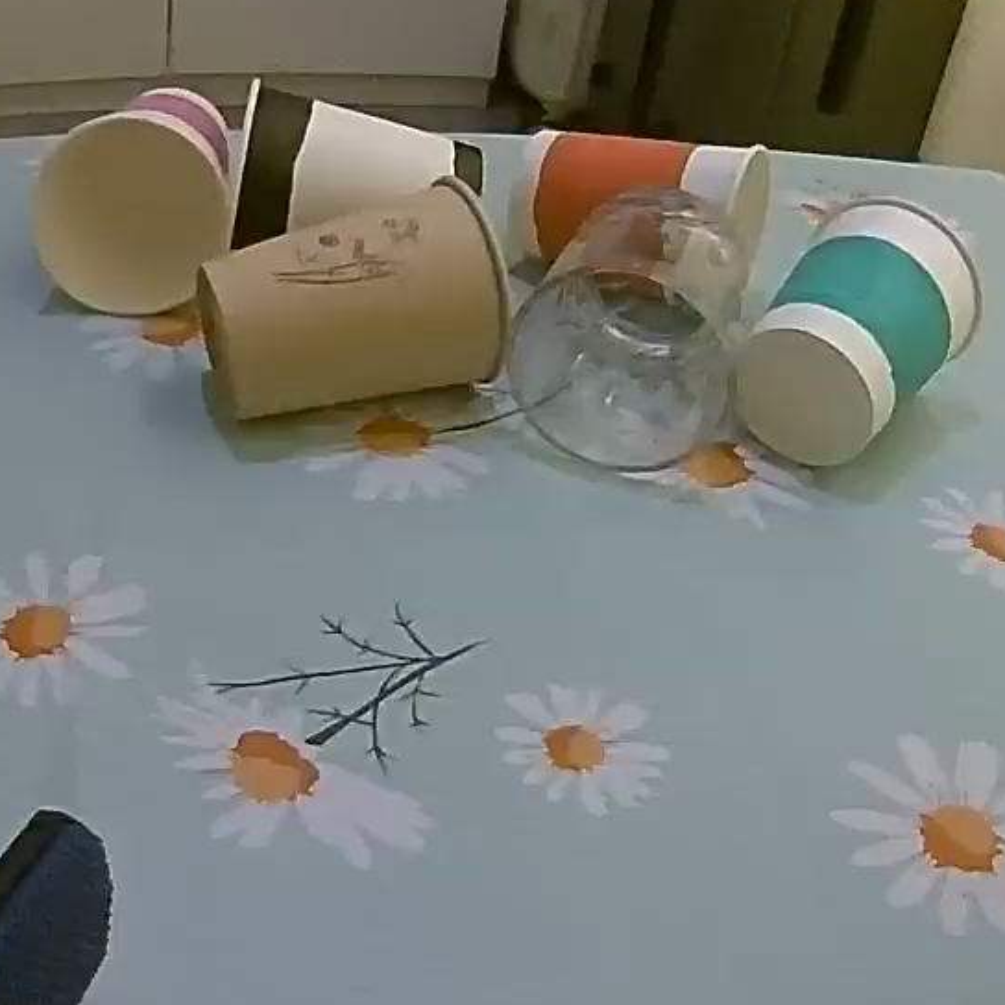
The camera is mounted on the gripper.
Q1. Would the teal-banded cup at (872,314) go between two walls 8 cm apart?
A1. yes

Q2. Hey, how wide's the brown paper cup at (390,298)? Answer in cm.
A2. about 5.6 cm

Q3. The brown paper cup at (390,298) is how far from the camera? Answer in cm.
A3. about 33.5 cm

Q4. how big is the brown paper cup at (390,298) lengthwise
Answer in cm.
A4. about 9.2 cm

